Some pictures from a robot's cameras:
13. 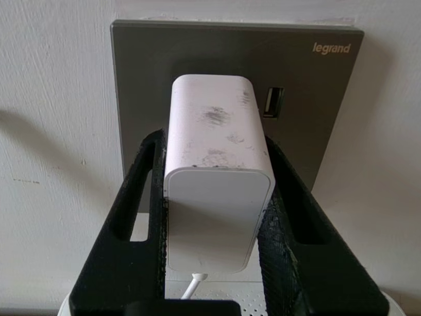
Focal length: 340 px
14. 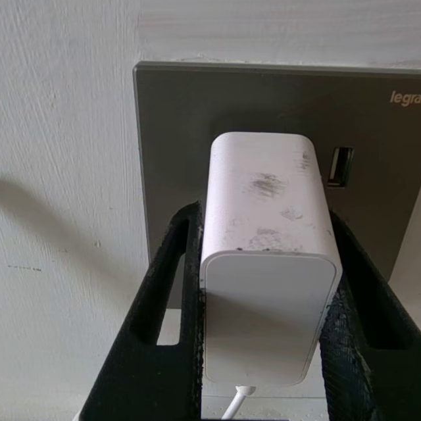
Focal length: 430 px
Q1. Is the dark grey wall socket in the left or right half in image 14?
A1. Right

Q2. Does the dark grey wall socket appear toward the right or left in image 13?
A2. Right

